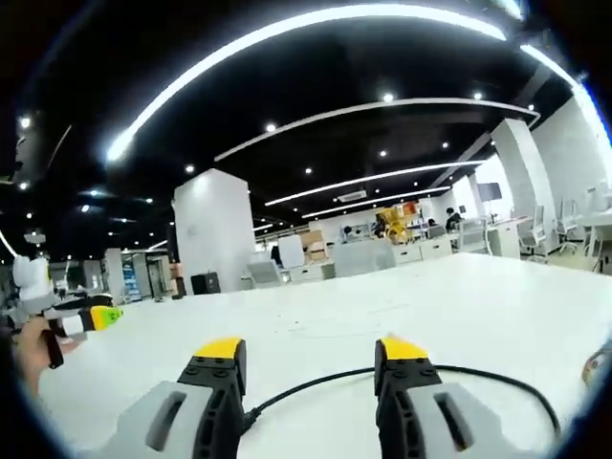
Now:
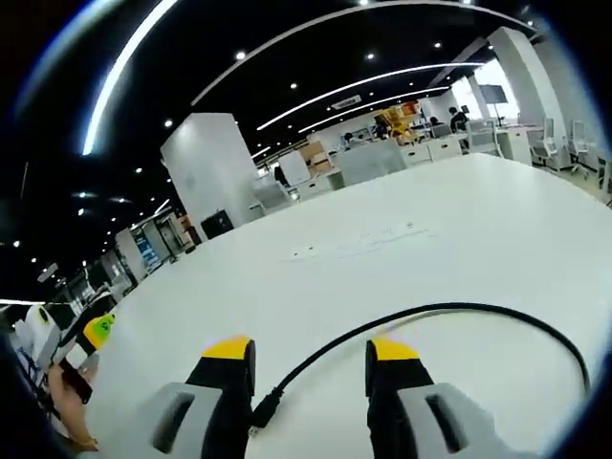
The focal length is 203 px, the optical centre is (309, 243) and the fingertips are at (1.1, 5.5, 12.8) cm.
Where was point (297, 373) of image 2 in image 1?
[276, 401]
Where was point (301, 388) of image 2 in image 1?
[270, 418]
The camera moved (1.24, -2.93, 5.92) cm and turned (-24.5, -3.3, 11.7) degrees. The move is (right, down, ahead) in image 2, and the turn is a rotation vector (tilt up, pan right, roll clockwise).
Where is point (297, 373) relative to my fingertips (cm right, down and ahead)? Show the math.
In image 1: (276, 401)
Lens distortion: too large to triangulate
Estimated depth: about 14.0 cm
Right of the camera: about -0.9 cm
Down from the camera: about 10.6 cm
Offset = (right, down, depth) - fingertips = (-0.9, 10.6, 14.0) - (1.1, 5.5, 12.8) = (-2.0, 5.1, 1.2) cm
If I closed now, would that point be between the fingertips? no
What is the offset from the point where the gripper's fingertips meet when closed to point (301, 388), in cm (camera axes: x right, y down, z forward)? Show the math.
In image 1: (270, 418)
Lens distortion: too large to triangulate
Estimated depth: about 14.0 cm
Right of the camera: about -0.6 cm
Down from the camera: about 12.4 cm
Offset = (right, down, depth) - fingertips = (-0.6, 12.4, 14.0) - (1.1, 5.5, 12.8) = (-1.7, 6.9, 1.2) cm
If I closed now, would that point be between the fingertips? no
